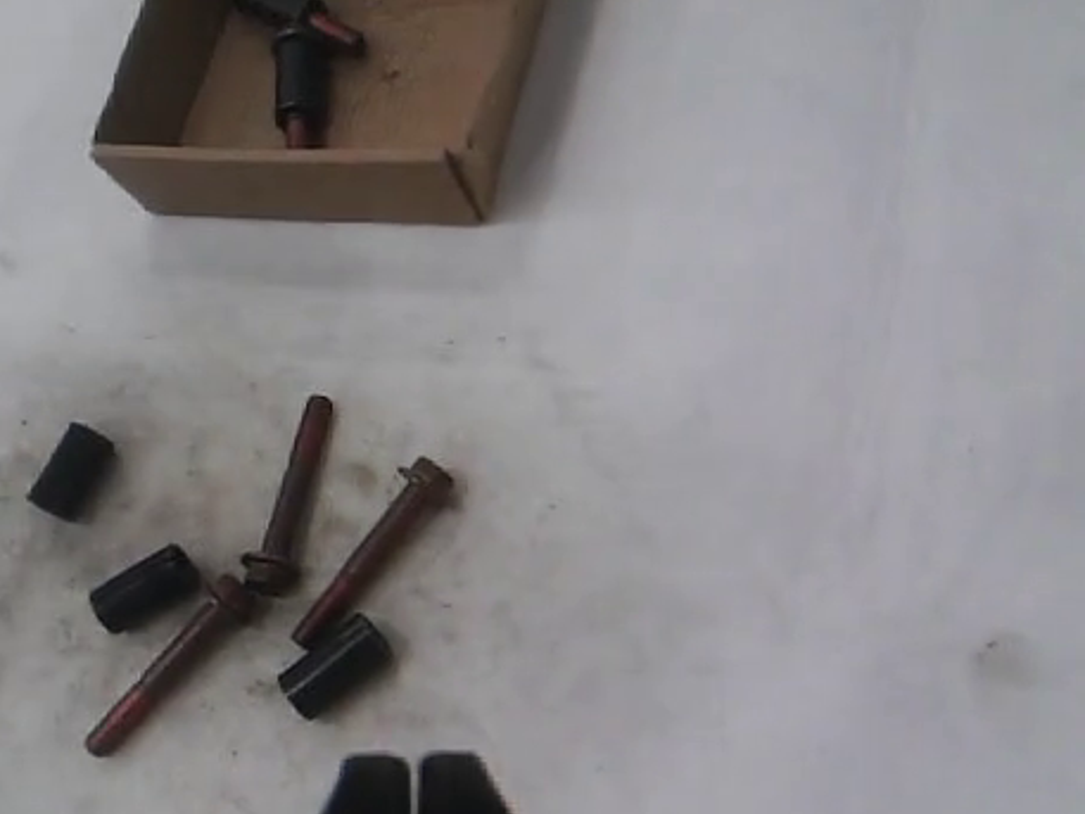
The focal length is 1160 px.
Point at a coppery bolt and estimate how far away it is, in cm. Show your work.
Location: (428, 485)
Edge pixels: (292, 635), (440, 469)
Apparent size = √((440 - 292)² + (635 - 469)²) = 222 px
True size ≈ 7.4 cm
Depth = focal length × true size / apparent size = 1160 × 7.4 / 222 = 38.7 cm
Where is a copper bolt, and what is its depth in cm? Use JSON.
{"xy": [271, 566], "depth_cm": 38.8}
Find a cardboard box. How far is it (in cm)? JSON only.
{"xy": [392, 162], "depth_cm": 40.2}
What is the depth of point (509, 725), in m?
0.355
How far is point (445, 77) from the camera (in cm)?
46.1
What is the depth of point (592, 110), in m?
0.435
